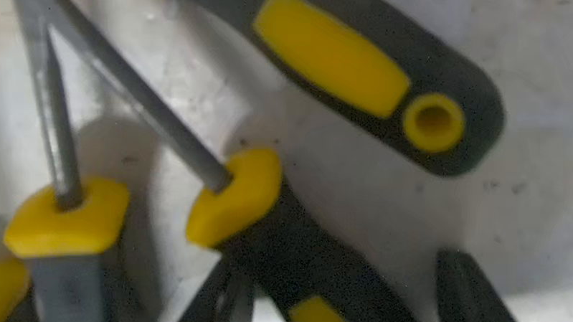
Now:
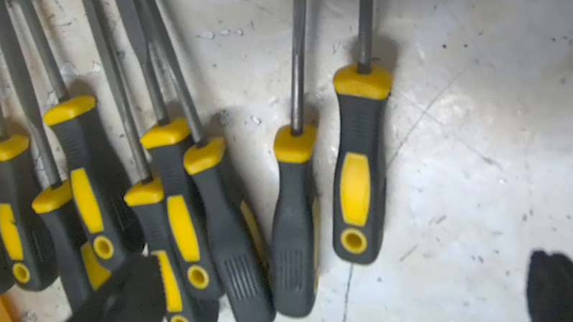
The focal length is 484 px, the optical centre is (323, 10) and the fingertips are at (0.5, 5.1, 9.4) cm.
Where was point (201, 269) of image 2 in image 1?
out of view
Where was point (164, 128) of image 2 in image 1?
out of view
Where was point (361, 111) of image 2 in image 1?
[69, 275]
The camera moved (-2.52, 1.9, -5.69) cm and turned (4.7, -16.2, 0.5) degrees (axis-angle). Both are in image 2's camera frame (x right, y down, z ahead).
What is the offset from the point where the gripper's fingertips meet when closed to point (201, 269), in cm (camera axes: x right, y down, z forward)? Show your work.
Match in image 1: out of view, so can't triangulate
Depth ≈ 16.7 cm
Right of the camera ≈ -4.2 cm
Down from the camera ≈ 8.4 cm
Offset = (right, down, depth) − fingertips = (-4.2, 8.4, 16.7) − (0.5, 5.1, 9.4) = (-4.7, 3.3, 7.3) cm
If I closed now, would that point be between the fingertips? no
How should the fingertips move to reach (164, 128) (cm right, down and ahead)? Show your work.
Match in image 1: out of view, so can't triangulate
Depth ≈ 16.4 cm
Right of the camera ≈ -5.4 cm
Down from the camera ≈ 3.7 cm
Offset = (right, down, depth) − fingertips = (-5.4, 3.7, 16.4) − (0.5, 5.1, 9.4) = (-5.9, -1.4, 7.0) cm
If I closed now, would that point be between the fingertips? no
